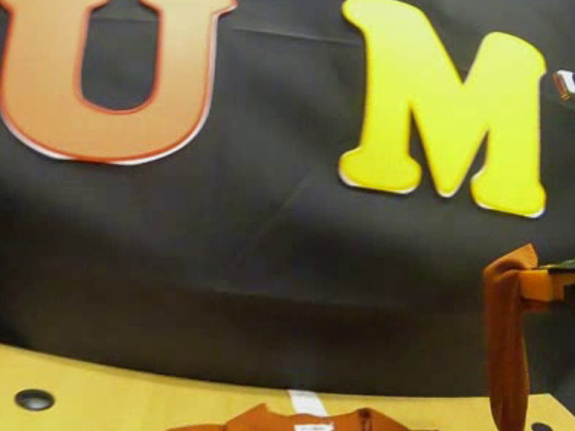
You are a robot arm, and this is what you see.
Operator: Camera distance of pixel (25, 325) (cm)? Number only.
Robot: 56.4
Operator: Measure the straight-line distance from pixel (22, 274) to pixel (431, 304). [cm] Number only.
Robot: 57.7
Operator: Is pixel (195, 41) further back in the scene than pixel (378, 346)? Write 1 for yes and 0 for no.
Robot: 0
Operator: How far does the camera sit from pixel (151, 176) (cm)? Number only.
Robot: 54.4
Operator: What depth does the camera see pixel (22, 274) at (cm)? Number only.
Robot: 53.8
